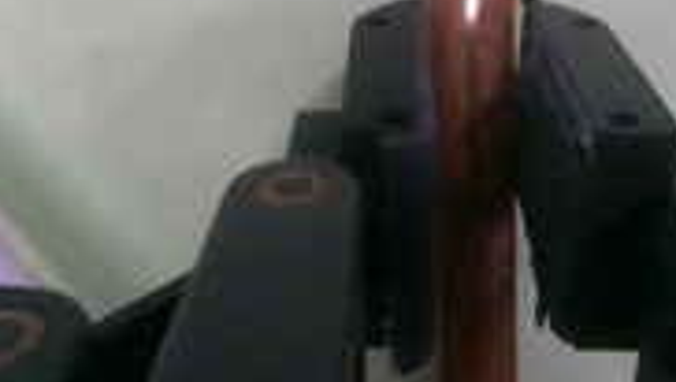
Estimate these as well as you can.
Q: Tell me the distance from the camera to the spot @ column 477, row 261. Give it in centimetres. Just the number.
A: 9.5
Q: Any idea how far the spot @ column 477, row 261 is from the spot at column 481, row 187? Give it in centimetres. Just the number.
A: 0.9
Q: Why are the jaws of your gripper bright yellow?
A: The jaws aren't yellow; they are black.
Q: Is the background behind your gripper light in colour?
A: Yes, the background is a pale, greyish-white surface.
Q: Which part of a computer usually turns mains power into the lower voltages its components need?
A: The power supply unit
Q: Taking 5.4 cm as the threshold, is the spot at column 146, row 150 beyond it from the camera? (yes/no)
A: yes
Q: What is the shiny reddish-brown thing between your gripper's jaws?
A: A rod or handle, possibly wooden
